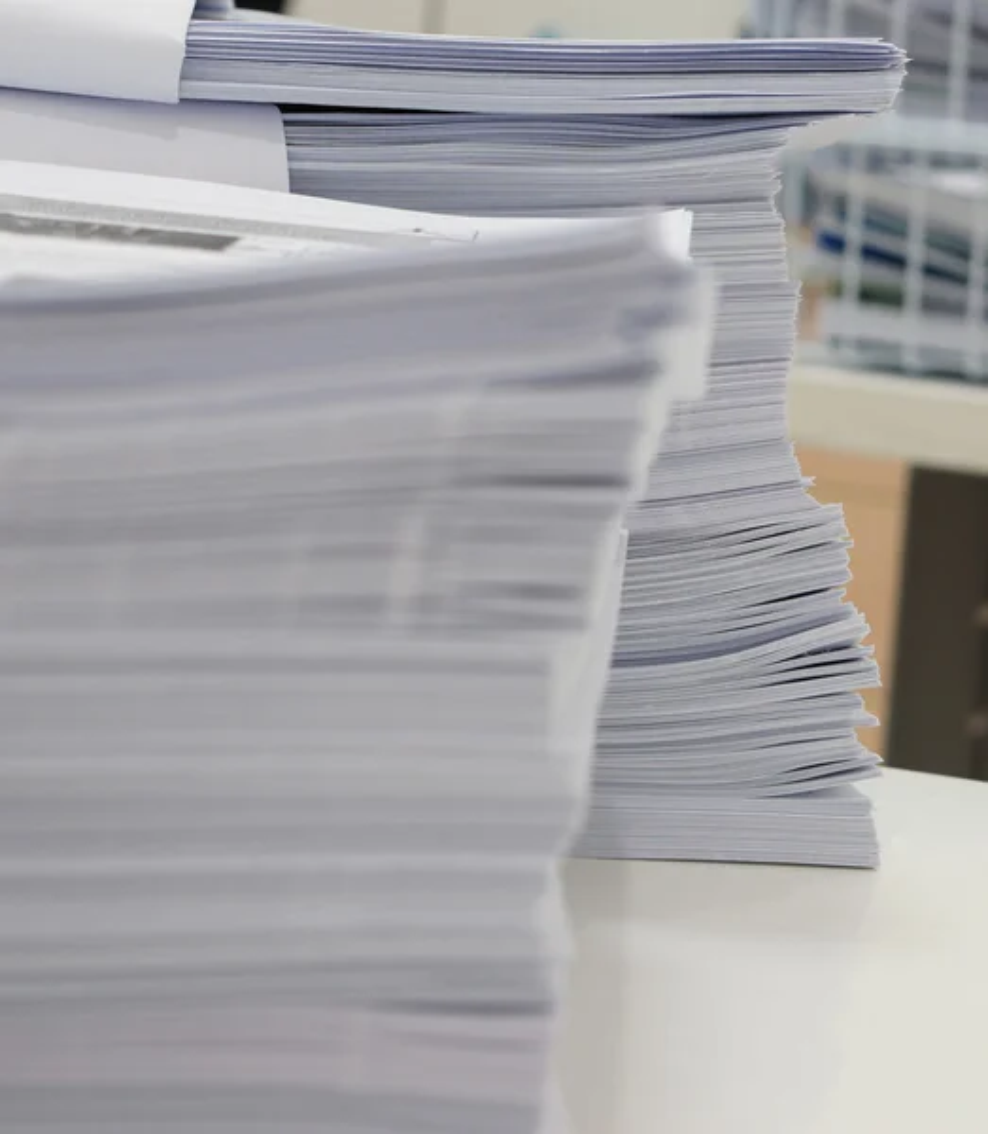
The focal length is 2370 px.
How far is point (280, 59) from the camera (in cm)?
83.6
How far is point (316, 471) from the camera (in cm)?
63.4
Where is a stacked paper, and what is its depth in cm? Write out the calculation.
Position in the image: (726, 458)
Opposite edges: (511, 44), (834, 860)
Size in pixels = √((834 - 511)² + (860 - 44)²) = 878 px
Physical size ≈ 31.0 cm
Distance from the camera = focal length · physical size / size in pixels = 2370 · 31.0 / 878 = 83.7 cm
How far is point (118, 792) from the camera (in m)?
0.640
